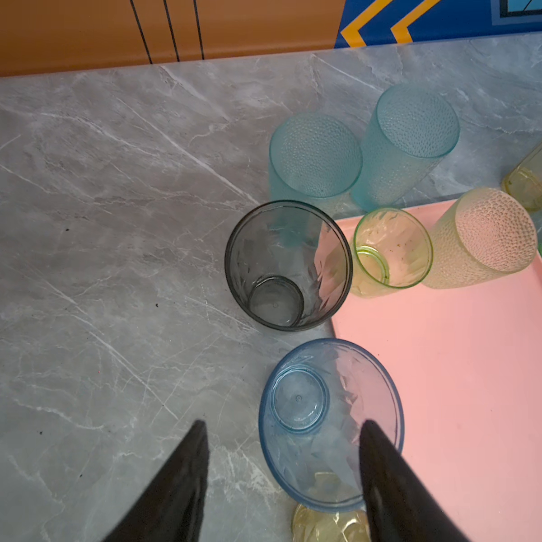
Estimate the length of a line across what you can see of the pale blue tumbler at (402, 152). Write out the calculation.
Actual size ≈ 6.9 cm
Edges: (370, 121), (425, 175)
Size in pixels = sqrt((425 - 370)^2 + (175 - 121)^2) = 77 px
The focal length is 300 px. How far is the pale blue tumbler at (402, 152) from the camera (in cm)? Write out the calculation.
Distance from the camera = focal length * actual size / size in pixels = 300 * 6.9 / 77 = 26.9 cm
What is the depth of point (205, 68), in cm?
41.2
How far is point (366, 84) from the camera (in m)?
0.436
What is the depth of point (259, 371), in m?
0.305
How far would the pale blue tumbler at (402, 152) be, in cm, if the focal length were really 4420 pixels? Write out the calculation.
Distance from the camera = focal length * actual size / size in pixels = 4420 * 6.9 / 77 = 396.1 cm
